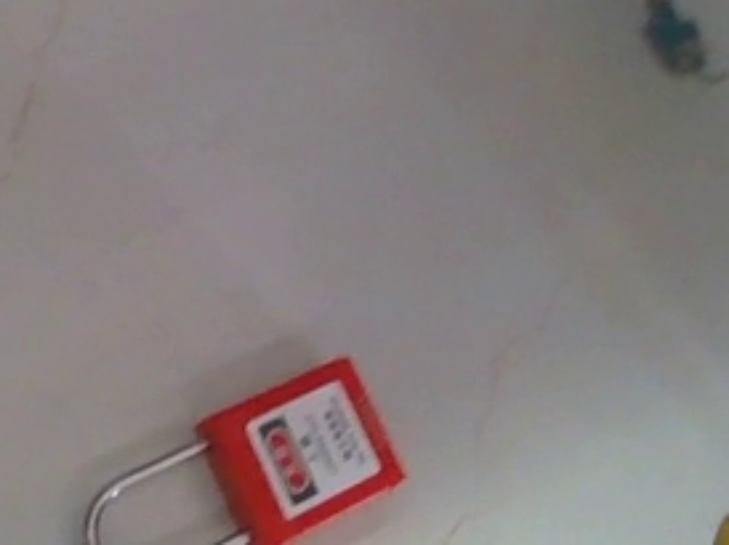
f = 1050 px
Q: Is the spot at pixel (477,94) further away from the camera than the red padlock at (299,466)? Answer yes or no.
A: yes
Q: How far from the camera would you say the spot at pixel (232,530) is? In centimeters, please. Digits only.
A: 29.4
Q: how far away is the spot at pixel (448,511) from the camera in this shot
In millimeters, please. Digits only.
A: 320
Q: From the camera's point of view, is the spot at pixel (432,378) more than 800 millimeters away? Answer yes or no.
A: no
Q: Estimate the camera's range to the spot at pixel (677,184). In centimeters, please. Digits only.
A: 38.7
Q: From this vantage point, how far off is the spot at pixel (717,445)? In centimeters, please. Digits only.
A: 36.3
